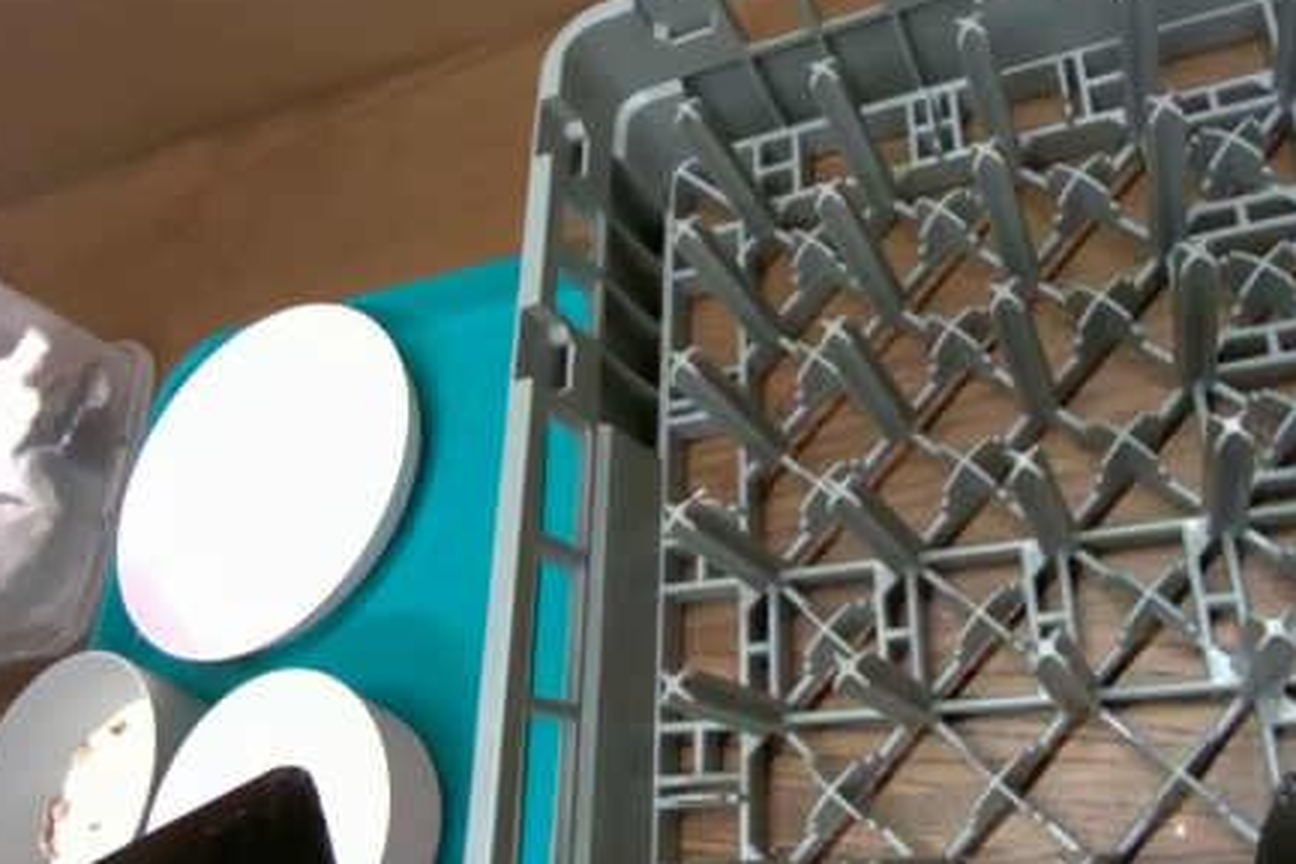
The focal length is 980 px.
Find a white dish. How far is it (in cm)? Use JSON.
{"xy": [274, 472], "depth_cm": 49.4}
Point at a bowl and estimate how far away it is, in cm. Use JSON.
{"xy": [94, 682], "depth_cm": 44.9}
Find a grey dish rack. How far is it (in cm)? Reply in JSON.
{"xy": [781, 172], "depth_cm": 43.3}
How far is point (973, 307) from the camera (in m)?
0.385
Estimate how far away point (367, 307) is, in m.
0.512
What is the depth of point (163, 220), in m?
0.638
